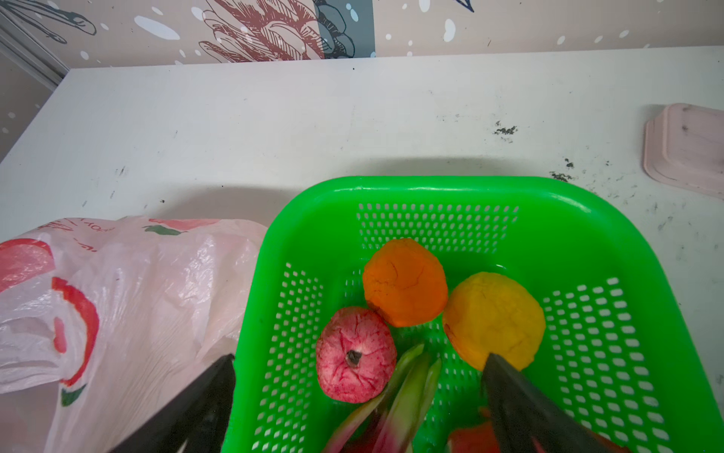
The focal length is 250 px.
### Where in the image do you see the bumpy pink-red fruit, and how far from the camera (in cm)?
column 355, row 355, 18.5 cm

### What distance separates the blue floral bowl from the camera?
There isn't a blue floral bowl in this view.

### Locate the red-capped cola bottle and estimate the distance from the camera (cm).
The camera can't see the red-capped cola bottle from here.

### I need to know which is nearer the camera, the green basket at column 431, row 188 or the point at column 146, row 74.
The green basket at column 431, row 188, by the look of it.

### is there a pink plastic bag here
yes

